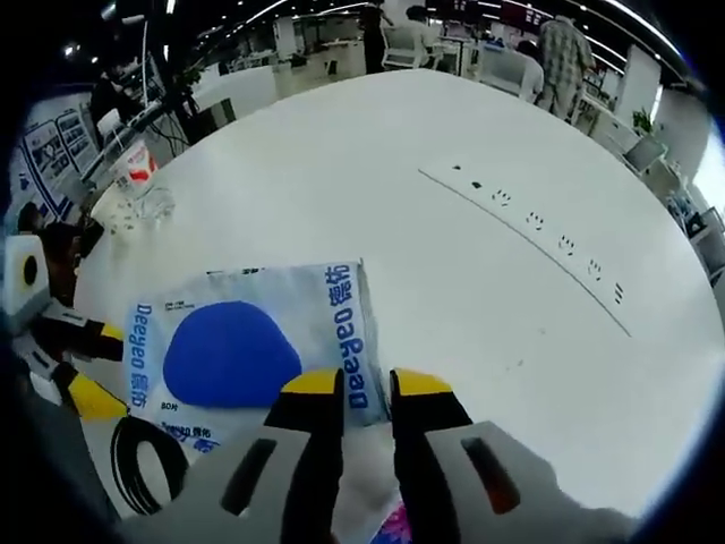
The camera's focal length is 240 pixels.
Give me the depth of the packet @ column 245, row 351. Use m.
The camera is 0.125 meters from the packet @ column 245, row 351.
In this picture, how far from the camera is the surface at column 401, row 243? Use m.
That's 0.181 meters.
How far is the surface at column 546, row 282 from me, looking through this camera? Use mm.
Around 153 millimeters.
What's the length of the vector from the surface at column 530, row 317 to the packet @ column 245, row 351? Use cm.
About 19.1 centimeters.
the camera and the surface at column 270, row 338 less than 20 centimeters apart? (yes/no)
Yes.
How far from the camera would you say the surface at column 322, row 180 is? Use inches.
9.1 inches or so.
